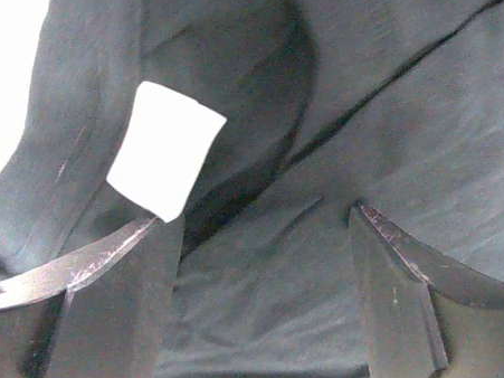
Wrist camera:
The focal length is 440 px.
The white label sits 4 cm from the gripper's fingertips.
